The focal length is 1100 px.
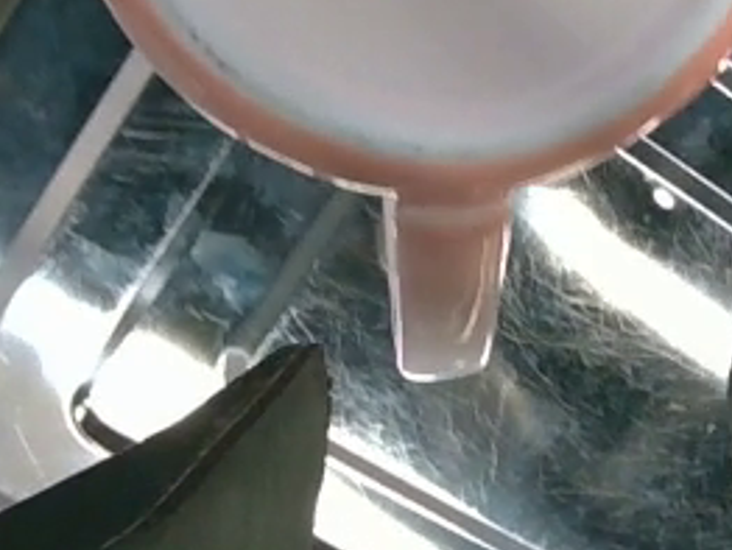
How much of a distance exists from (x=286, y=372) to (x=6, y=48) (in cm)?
9.9

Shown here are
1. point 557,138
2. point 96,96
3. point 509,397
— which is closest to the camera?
point 557,138

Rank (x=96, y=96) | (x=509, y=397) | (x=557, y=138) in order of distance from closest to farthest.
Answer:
(x=557, y=138), (x=96, y=96), (x=509, y=397)

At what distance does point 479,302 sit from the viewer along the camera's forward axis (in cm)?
15.4

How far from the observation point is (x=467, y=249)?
0.14 m

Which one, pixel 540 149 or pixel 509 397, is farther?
pixel 509 397

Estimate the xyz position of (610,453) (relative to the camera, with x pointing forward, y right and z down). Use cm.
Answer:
(23.0, 5.2, 3.8)

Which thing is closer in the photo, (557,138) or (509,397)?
(557,138)

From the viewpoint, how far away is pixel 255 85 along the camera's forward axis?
0.11 m

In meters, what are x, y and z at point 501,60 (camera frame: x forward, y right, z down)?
(0.112, 0.014, -0.022)

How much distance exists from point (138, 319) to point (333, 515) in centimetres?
5.8

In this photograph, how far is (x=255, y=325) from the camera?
0.717 feet

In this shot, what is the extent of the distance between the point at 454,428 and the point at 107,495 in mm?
136

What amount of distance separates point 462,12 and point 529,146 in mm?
16

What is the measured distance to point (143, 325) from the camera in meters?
0.22

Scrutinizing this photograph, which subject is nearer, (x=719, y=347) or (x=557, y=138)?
(x=557, y=138)

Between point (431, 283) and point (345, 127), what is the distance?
0.04 metres

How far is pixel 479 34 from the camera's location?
4.36 inches

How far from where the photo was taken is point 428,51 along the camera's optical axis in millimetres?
111

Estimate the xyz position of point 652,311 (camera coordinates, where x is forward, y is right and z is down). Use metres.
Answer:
(0.219, 0.059, 0.007)

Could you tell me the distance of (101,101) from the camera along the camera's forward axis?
20.4 cm

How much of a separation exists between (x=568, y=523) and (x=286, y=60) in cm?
15.3

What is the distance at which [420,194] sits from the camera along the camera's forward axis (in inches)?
4.80
